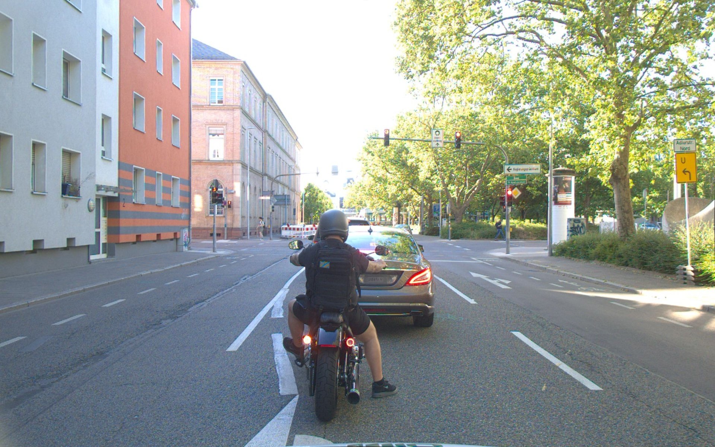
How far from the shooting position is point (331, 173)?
5205 cm

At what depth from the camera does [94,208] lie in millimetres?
19363

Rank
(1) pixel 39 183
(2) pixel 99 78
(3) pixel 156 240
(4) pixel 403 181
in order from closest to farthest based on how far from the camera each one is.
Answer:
(1) pixel 39 183 < (2) pixel 99 78 < (3) pixel 156 240 < (4) pixel 403 181

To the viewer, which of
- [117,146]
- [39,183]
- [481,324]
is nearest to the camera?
[481,324]

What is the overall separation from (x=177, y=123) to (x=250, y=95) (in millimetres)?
24938

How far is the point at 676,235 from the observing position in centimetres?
1666

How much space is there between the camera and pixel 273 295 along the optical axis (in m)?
12.7

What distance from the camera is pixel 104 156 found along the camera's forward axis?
21.2m

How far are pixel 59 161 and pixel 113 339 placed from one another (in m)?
11.0

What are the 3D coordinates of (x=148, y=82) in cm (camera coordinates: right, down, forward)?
(-886, -540, 2474)

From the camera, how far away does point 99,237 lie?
840 inches

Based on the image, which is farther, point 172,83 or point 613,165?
point 172,83

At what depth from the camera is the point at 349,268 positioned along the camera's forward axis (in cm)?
474

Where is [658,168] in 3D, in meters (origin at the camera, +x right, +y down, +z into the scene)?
(10.54, -1.73, 21.44)

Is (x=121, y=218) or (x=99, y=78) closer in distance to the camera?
(x=99, y=78)

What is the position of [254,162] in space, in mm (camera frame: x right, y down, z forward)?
(-10197, -5128, 56456)

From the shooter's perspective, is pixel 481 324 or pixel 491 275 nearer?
pixel 481 324

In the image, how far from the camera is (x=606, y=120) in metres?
20.9

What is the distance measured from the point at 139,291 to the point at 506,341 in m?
8.95

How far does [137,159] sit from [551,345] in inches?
780

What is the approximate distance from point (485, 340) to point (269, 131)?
189ft

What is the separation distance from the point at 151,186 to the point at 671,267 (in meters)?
19.6

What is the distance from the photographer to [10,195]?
14.7m
